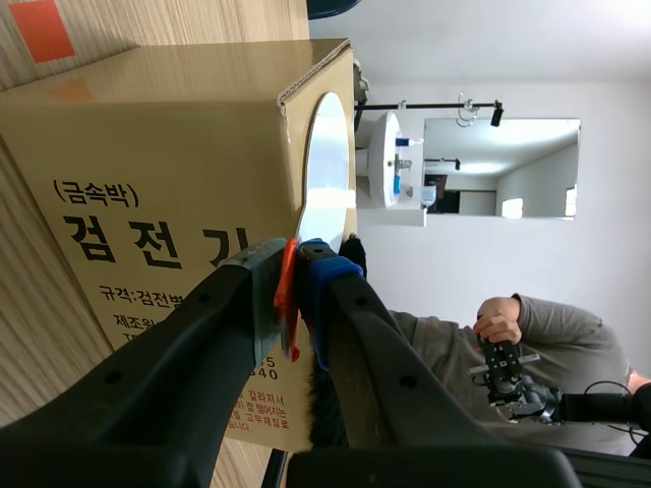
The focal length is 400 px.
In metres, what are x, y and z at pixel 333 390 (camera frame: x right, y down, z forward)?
(0.001, 0.061, 0.163)

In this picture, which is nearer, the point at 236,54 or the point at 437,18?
the point at 236,54

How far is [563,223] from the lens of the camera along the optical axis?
7.401 ft

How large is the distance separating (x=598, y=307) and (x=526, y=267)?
440mm

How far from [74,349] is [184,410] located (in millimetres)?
131

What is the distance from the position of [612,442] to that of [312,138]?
3.212ft

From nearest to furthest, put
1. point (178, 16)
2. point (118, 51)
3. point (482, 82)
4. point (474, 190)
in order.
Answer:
point (118, 51)
point (178, 16)
point (482, 82)
point (474, 190)

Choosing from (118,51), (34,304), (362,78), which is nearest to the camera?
(34,304)

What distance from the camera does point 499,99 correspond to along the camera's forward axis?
2.286 meters

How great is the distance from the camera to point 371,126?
237.9cm

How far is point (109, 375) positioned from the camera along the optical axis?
6.1 cm

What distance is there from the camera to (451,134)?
2.485m

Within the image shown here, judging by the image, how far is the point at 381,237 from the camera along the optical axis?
8.166 feet

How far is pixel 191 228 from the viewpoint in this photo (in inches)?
5.16

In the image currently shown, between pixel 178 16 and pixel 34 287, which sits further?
pixel 178 16

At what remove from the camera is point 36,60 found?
0.144 metres

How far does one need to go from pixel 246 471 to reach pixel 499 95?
2.429 metres

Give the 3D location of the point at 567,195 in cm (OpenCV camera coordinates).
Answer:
(136.9, -26.8, 229.2)

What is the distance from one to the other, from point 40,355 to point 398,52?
2.138 m

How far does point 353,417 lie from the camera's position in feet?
0.254

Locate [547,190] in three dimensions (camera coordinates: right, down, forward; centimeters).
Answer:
(129.8, -30.8, 237.0)

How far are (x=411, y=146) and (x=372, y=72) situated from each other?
48.9 centimetres

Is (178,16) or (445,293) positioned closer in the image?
(178,16)
